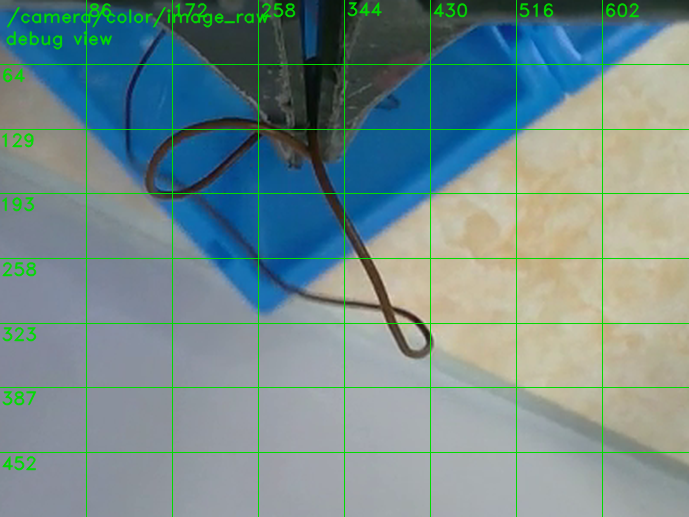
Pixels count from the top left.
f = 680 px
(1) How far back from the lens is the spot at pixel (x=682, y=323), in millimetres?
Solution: 472 mm
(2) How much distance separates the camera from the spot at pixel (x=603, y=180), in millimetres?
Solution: 412 mm
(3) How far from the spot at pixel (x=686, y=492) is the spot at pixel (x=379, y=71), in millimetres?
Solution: 551 mm
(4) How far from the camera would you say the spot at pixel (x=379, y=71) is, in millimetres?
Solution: 93 mm
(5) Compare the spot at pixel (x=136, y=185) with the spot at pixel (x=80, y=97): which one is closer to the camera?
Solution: The spot at pixel (x=80, y=97)
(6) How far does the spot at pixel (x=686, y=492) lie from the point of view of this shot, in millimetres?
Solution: 537 mm
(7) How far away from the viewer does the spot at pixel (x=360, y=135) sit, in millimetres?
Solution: 311 mm
